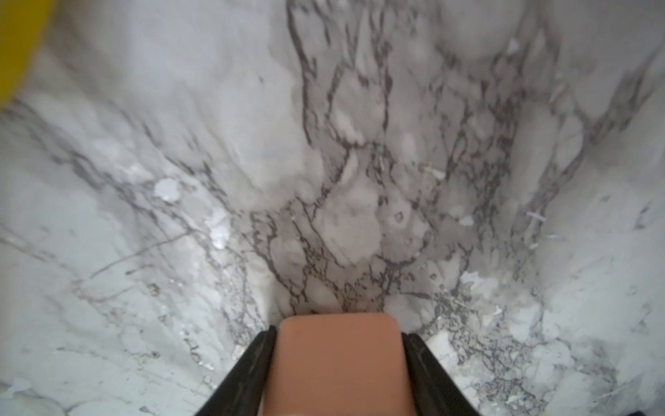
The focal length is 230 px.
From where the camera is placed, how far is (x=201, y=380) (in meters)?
0.109

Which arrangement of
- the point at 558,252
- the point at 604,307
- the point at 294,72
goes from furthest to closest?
the point at 604,307
the point at 558,252
the point at 294,72

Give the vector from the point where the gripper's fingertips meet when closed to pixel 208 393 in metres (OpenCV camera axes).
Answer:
(-0.062, 0.033, 0.018)

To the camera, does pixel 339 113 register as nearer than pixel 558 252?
Yes

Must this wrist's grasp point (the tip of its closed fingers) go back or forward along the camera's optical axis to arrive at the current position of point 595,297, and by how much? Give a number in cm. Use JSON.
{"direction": "forward", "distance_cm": 2.8}

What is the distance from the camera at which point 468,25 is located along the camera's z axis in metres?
0.062

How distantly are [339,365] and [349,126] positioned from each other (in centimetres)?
7.2

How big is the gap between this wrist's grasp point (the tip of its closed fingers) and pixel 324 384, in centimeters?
2.1

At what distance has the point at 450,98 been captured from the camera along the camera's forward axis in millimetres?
70

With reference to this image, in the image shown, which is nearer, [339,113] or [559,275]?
[339,113]

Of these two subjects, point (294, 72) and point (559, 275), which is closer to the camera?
point (294, 72)

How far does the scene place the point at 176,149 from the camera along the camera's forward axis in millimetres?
66

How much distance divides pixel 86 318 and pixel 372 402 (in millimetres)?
106

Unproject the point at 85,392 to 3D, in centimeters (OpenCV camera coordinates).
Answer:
(-11.0, 7.4, 10.2)

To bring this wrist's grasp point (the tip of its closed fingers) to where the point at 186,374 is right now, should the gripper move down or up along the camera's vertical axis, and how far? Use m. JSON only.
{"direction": "down", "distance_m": 0.018}

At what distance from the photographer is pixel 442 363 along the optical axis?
0.424ft

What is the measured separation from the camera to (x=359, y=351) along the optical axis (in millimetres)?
80

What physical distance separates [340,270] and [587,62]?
10.1 centimetres

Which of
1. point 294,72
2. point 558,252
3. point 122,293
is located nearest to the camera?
point 294,72

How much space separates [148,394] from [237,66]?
139 millimetres

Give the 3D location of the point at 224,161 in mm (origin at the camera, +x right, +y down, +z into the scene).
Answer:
(-33, -14, 69)

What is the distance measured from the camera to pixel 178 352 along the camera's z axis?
99 mm

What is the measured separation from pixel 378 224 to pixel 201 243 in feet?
0.203

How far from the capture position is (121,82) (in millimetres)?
58

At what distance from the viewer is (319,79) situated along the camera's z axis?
6.3 cm

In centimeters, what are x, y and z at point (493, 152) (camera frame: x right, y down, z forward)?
(5.4, -1.9, 7.9)
